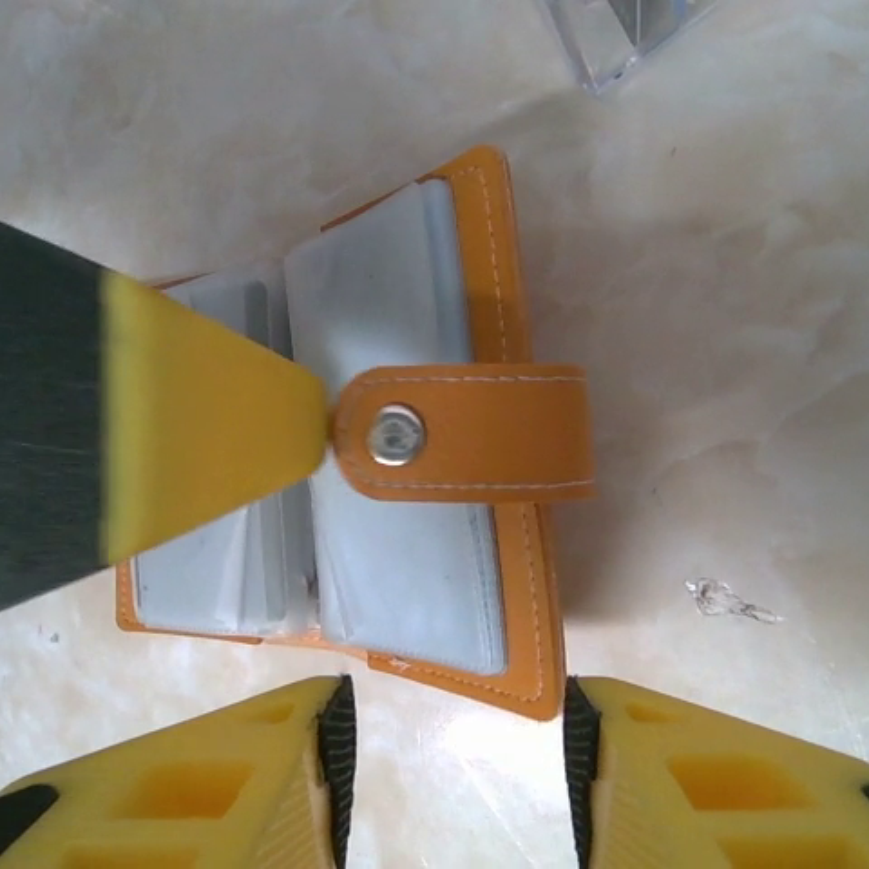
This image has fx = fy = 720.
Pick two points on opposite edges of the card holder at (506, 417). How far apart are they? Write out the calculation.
Actual span ≈ 10.4 cm
Edge pixels: (366, 657), (486, 149)
Span in the image = √((486 − 366)² + (657 − 149)²) = 522 px
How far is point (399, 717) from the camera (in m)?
0.176
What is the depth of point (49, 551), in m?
0.079
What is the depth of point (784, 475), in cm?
13.0
